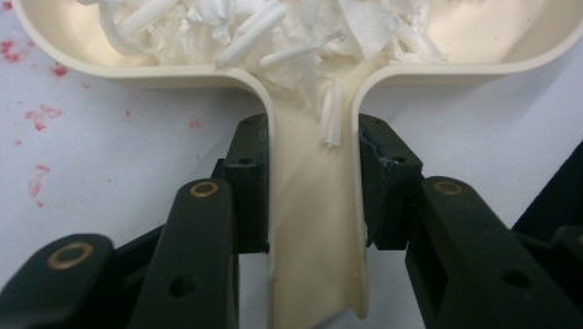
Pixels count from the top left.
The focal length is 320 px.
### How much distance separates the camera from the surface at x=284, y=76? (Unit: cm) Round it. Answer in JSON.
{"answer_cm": 9}

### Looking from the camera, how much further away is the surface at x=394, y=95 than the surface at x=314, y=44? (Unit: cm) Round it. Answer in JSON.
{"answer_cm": 3}

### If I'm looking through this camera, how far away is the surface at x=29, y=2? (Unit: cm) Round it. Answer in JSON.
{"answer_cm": 8}

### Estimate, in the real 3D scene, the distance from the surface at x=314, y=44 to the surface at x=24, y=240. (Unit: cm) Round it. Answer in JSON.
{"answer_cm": 12}

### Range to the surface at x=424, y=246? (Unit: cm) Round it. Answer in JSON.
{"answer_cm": 6}

